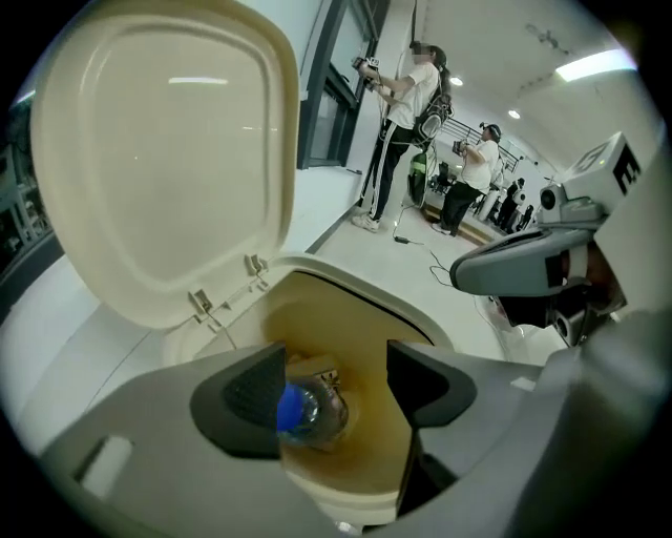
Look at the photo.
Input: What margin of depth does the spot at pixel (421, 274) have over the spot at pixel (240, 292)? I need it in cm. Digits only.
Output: 86.8
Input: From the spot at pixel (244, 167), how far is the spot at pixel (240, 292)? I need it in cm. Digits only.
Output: 11.9
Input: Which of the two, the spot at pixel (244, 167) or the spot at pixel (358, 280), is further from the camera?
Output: spot at pixel (358, 280)
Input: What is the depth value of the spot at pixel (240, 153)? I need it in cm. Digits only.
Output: 10.6
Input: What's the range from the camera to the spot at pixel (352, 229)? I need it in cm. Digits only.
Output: 125.0
